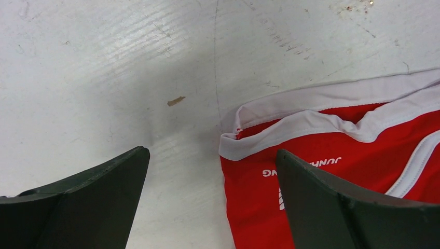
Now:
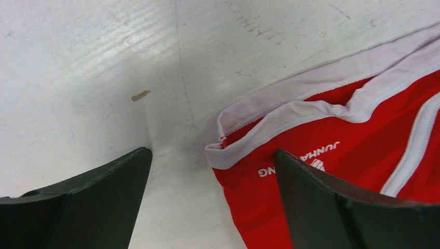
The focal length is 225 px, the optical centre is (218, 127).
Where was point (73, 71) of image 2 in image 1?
[117, 76]
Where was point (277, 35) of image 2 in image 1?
[306, 51]
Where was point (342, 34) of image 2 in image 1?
[367, 52]
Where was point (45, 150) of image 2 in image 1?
[85, 146]
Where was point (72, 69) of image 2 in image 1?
[116, 75]
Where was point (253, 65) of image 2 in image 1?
[281, 77]
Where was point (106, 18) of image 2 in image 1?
[151, 30]
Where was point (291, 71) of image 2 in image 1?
[316, 84]
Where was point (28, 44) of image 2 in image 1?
[80, 51]
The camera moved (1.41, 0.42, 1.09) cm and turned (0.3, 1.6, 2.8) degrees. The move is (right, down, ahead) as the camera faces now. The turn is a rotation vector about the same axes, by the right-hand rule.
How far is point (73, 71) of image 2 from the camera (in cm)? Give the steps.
In image 1: (117, 76)
Lens distortion: small
With the camera's turn undone = (117, 76) rotated by (-0.3, -1.6, -2.8) degrees = (107, 82)
Parallax in x = 107 - 73 = 34 px
Pixels from centre = 107 - 218 = -111 px
Depth = (focal length × move right - pixels from centre × move ahead) / parallax = (225 × 1.41 - (-111) × 1.09) / 34 = (317.25 - (-120.99)) / 34 = 438.24 / 34 = 12.9 cm
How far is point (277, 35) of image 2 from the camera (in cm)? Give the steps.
In image 1: (306, 51)
Lens distortion: small
With the camera's turn undone = (306, 51) rotated by (-0.3, -1.6, -2.8) degrees = (295, 49)
Parallax in x = 295 - 277 = 18 px
Pixels from centre = 295 - 218 = 77 px
Depth = (focal length × move right - pixels from centre × move ahead) / parallax = (225 × 1.41 - 77 × 1.09) / 18 = (317.25 - 83.93) / 18 = 233.32 / 18 = 13.0 cm
